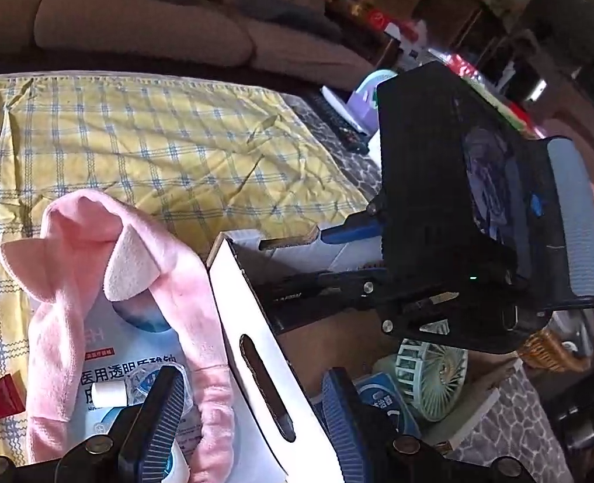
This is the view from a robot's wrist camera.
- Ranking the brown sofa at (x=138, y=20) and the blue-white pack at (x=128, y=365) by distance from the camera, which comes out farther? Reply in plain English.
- Of the brown sofa at (x=138, y=20) and the blue-white pack at (x=128, y=365), the one with the larger depth is the brown sofa.
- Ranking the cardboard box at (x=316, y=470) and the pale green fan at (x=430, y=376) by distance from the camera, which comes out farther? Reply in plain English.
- Of the cardboard box at (x=316, y=470) and the pale green fan at (x=430, y=376), the one with the larger depth is the pale green fan.
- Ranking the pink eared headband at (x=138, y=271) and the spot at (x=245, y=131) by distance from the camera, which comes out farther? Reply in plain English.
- Of the pink eared headband at (x=138, y=271) and the spot at (x=245, y=131), the one with the larger depth is the spot at (x=245, y=131).
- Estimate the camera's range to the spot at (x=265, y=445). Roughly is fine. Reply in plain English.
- The camera sees the spot at (x=265, y=445) at a depth of 19cm.
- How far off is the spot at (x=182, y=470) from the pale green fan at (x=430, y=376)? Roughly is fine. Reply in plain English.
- The straight-line distance between the pale green fan at (x=430, y=376) and the spot at (x=182, y=470) is 18cm.
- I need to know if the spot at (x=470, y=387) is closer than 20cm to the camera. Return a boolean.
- False
